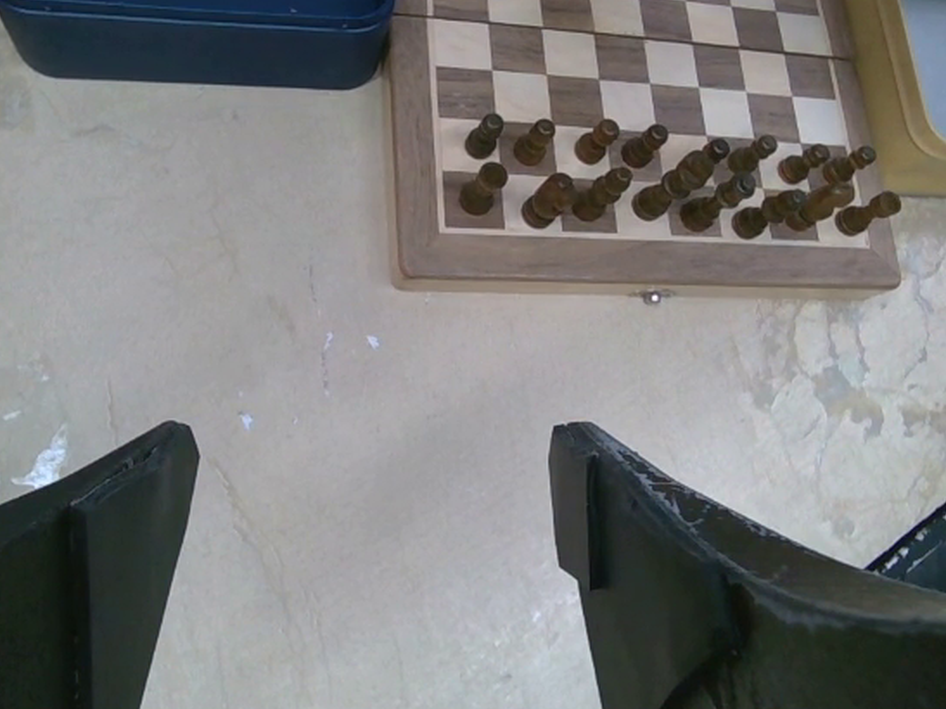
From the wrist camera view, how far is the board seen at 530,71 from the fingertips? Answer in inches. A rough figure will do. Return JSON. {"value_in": 12}
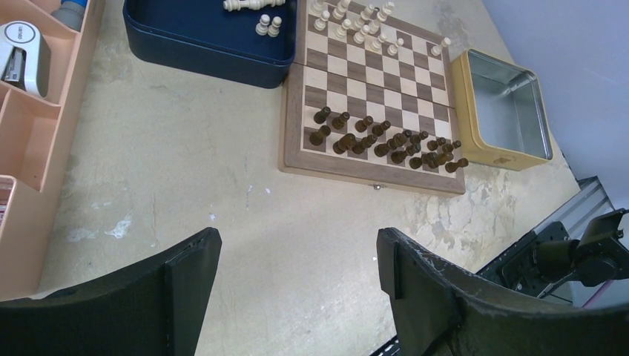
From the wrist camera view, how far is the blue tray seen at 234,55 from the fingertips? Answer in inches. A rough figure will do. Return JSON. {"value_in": 11}
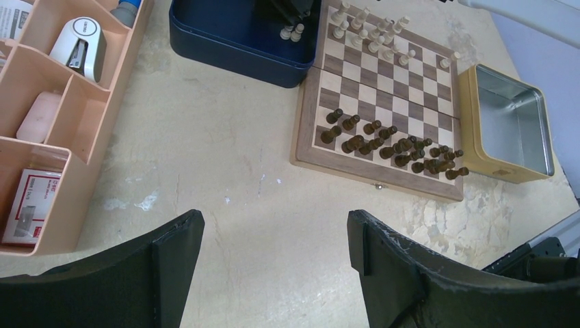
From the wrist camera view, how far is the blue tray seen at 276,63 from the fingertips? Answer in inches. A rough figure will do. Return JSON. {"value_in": 11}
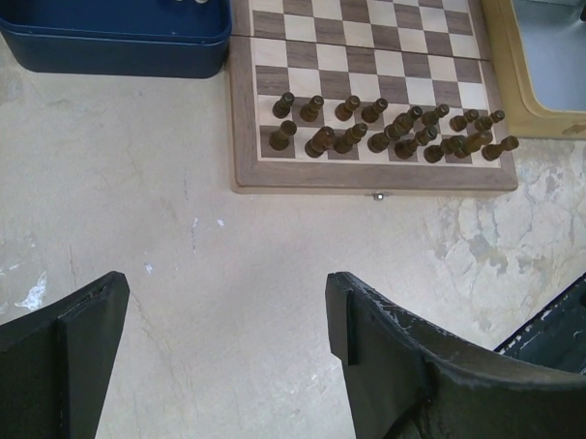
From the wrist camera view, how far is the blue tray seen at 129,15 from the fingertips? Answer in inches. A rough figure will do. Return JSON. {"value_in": 13}
